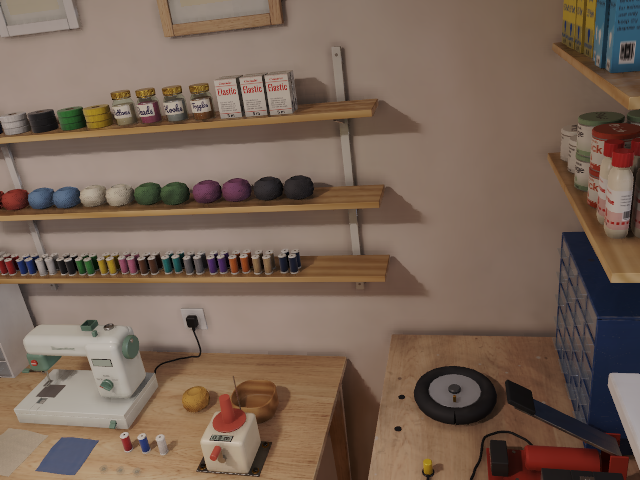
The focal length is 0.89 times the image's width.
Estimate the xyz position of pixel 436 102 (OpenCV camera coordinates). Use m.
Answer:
(0.306, -0.361, 1.501)

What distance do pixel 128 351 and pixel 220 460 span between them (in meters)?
0.449

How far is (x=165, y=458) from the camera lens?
1566 millimetres

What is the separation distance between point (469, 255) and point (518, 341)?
11.85 inches

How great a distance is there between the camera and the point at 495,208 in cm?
158.8

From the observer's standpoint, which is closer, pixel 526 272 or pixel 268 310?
pixel 526 272

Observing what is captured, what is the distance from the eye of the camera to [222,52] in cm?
156.1

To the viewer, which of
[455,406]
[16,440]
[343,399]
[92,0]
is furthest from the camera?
[343,399]

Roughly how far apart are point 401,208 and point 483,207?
0.227m

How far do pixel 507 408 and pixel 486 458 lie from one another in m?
0.183

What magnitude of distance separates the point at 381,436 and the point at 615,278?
29.17 inches

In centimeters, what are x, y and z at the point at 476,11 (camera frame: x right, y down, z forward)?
(38.1, -55.7, 139.1)

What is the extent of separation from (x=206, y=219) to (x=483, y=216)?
2.748 ft

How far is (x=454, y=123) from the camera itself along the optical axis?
151.4 cm

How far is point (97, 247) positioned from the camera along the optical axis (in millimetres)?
1926

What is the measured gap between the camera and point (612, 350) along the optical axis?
1.169m

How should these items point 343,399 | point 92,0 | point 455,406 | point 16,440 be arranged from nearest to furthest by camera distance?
point 455,406
point 92,0
point 16,440
point 343,399

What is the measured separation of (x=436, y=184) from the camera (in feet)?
5.229

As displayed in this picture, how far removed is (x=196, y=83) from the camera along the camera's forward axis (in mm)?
1613

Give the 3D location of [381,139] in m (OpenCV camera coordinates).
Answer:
(0.169, -0.277, 1.572)

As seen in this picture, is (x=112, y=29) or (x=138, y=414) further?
(x=138, y=414)

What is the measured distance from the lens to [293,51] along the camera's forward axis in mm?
1521
